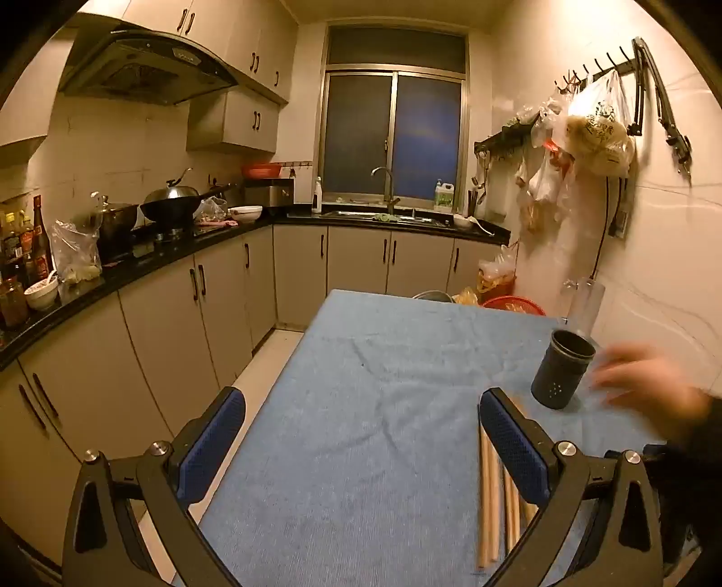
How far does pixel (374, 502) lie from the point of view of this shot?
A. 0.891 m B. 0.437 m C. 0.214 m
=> C. 0.214 m
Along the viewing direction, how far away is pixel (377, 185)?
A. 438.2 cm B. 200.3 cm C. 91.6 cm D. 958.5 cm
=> B. 200.3 cm
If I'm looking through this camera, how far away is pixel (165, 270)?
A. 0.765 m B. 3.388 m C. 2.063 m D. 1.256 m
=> A. 0.765 m
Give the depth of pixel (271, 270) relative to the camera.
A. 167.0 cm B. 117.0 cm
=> A. 167.0 cm
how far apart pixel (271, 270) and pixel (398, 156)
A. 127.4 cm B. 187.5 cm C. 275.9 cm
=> A. 127.4 cm
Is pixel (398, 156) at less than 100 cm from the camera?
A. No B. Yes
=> A. No
